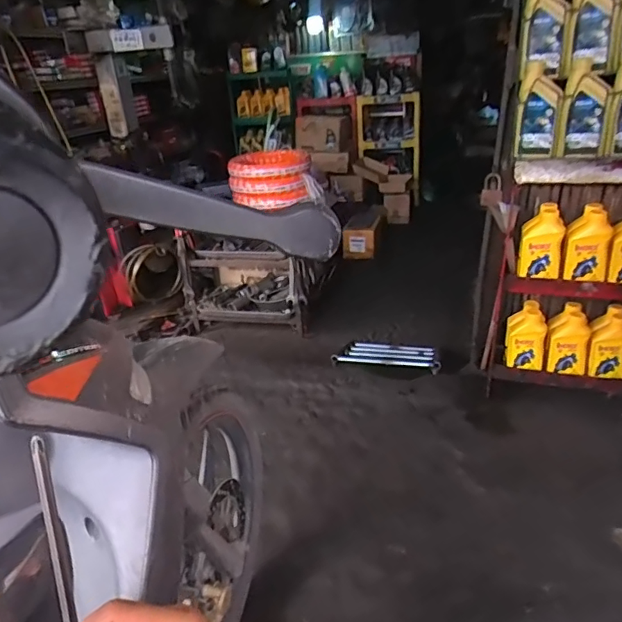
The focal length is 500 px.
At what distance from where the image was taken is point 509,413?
1566 millimetres

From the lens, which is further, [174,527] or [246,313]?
[246,313]

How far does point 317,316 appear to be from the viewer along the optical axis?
237.8cm

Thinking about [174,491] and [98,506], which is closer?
[98,506]

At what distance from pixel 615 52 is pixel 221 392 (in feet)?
3.571

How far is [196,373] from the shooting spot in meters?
0.775

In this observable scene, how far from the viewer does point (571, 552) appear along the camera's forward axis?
108.6 cm

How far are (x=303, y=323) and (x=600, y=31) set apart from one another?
5.101 ft

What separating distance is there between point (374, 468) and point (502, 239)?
745 millimetres

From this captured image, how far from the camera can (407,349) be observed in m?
2.065

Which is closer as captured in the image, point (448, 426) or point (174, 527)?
point (174, 527)

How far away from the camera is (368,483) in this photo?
131.5 cm

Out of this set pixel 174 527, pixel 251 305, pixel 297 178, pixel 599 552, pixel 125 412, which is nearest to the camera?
pixel 125 412

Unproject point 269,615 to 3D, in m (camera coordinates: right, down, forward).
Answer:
(-0.082, 0.595, 0.979)

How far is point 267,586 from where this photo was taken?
1.028m

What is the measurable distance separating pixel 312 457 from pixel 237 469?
446mm

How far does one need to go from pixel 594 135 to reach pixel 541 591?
1.001 m

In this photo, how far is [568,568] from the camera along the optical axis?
41.56 inches

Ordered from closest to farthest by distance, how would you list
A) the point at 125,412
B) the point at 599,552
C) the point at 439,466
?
the point at 125,412
the point at 599,552
the point at 439,466

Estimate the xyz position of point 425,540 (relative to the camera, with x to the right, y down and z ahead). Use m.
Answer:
(0.266, 0.534, 1.167)

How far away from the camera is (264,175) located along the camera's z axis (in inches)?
105.17

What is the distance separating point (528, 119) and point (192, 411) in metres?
1.007

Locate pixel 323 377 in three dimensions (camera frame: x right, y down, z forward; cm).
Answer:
(4.3, 22.6, 169.2)
